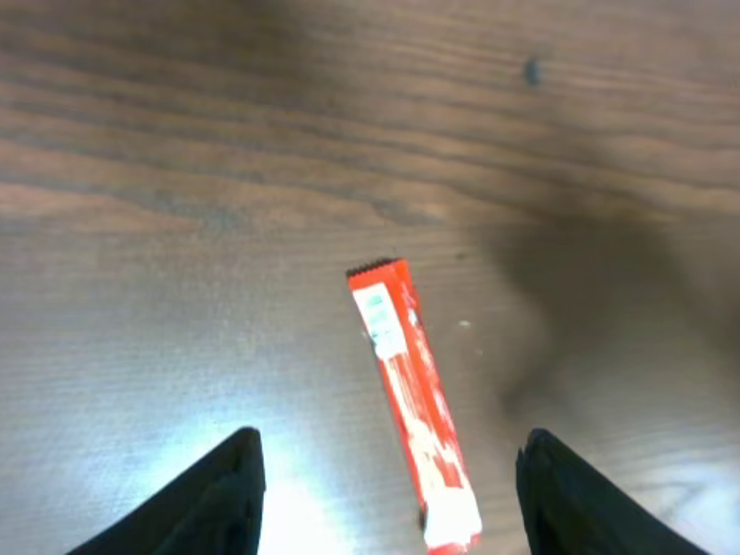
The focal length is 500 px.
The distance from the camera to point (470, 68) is 0.260 m.
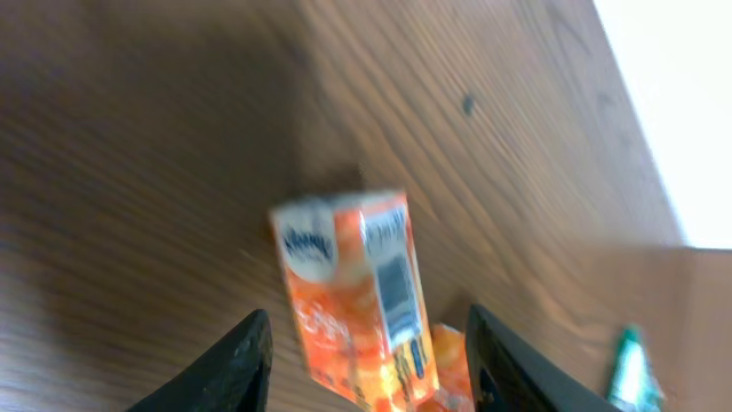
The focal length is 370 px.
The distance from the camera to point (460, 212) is 0.231 m.
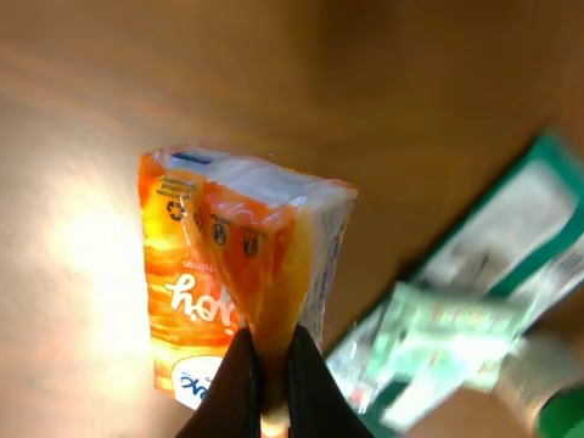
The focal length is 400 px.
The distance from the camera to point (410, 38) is 0.254 m.
